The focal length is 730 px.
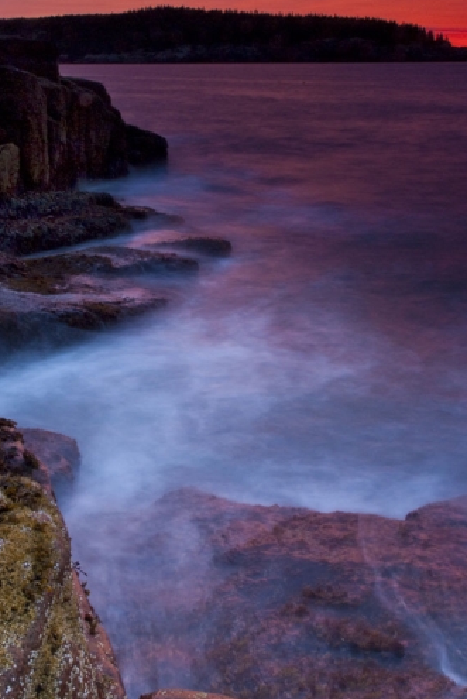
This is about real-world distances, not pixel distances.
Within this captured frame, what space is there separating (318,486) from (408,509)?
67 cm

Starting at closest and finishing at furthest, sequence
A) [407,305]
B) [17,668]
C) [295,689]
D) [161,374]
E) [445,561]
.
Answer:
[17,668], [295,689], [445,561], [161,374], [407,305]

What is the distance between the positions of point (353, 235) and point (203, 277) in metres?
4.30

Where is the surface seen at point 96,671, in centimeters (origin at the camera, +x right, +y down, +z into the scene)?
(-41, 96, 225)

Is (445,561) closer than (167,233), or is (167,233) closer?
(445,561)

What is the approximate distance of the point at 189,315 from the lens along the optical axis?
8923mm

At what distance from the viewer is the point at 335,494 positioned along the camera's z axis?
18.4 feet

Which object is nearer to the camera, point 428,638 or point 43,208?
point 428,638

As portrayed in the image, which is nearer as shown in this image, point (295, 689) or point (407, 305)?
point (295, 689)

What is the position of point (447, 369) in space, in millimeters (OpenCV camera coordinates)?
(2282, 201, 7969)

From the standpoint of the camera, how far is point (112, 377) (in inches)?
285

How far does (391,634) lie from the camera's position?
365 cm

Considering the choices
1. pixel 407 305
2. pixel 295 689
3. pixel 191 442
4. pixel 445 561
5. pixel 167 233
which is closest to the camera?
pixel 295 689

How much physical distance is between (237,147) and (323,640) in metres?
20.5

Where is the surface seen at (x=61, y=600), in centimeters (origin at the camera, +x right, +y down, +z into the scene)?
(-49, 70, 210)

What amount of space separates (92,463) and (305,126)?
79.3 ft

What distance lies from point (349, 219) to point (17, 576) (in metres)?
13.3

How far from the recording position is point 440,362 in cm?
815

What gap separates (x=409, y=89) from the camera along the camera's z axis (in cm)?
4760

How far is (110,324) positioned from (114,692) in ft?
18.4

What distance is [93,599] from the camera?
4.13 m

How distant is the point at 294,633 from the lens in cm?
364

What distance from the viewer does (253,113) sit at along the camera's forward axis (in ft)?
102
